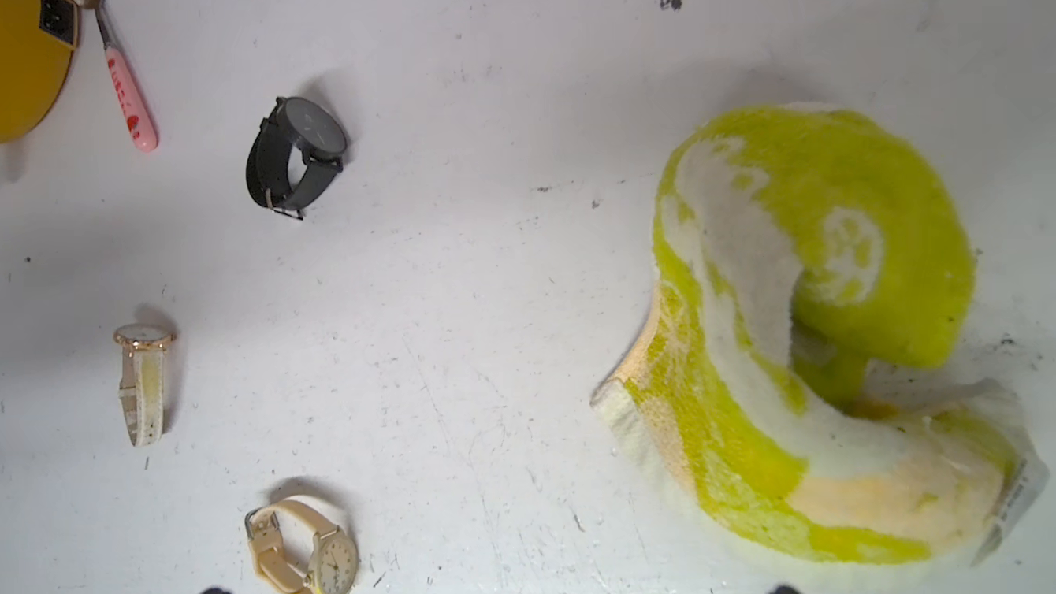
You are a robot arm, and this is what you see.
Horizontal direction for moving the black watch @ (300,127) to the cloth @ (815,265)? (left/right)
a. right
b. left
a. right
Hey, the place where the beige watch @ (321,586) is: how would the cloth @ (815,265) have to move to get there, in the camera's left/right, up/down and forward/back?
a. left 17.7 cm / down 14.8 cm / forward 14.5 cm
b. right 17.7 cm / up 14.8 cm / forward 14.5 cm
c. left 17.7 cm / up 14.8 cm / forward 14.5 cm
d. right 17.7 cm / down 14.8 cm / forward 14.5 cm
a. left 17.7 cm / down 14.8 cm / forward 14.5 cm
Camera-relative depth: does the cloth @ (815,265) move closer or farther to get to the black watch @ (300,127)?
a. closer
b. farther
b. farther
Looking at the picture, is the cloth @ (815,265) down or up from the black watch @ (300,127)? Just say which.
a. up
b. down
b. down
